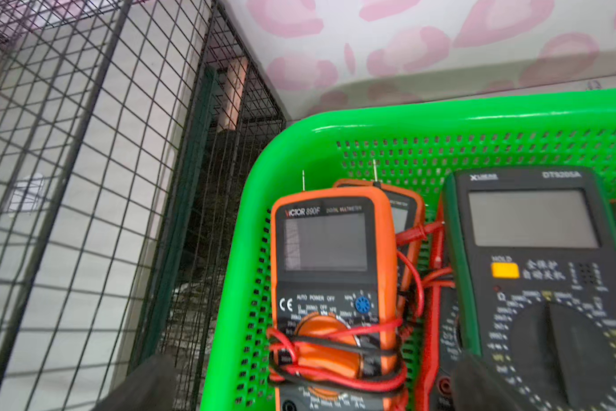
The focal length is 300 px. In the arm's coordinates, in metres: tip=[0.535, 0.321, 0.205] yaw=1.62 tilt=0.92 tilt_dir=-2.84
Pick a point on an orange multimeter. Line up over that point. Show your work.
Orange multimeter: at (337, 367)
Where the gripper would land: (357, 362)
Gap right in the picture ≈ -0.010 m
Gap up in the picture ≈ -0.003 m
Picture right, in the arm's axes = (cos(yaw), sin(yaw)) = (cos(1.62), sin(1.62)) = (-0.049, 0.999)
Picture up, in the arm's axes = (-sin(yaw), cos(yaw)) = (-0.999, -0.049)
Move = gap right · picture right + gap up · picture up = -0.010 · (-0.049, 0.999) + (-0.003) · (-0.999, -0.049) = (0.003, -0.010) m
New position = tip + move = (0.535, 0.321) + (0.003, -0.010) = (0.538, 0.311) m
Length of the move = √(0.003² + (-0.010)²) = 0.010 m
Lined up to begin with (within 0.02 m)? 0.010 < 0.02, so yes
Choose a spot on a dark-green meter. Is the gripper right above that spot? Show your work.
Dark-green meter: at (545, 293)
Where the gripper would land: (357, 362)
Gap right in the picture ≈ 0.101 m
Gap up in the picture ≈ 0.032 m
Picture right, in the arm's axes = (cos(yaw), sin(yaw)) = (cos(1.62), sin(1.62)) = (-0.049, 0.999)
Picture up, in the arm's axes = (-sin(yaw), cos(yaw)) = (-0.999, -0.049)
Move = gap right · picture right + gap up · picture up = 0.101 · (-0.049, 0.999) + 0.032 · (-0.999, -0.049) = (-0.037, 0.099) m
New position = tip + move = (0.535, 0.321) + (-0.037, 0.099) = (0.498, 0.420) m
Length of the move = √((-0.037)² + 0.099²) = 0.106 m
Lined up (within 0.02 m)? 0.106 ≥ 0.02, so no
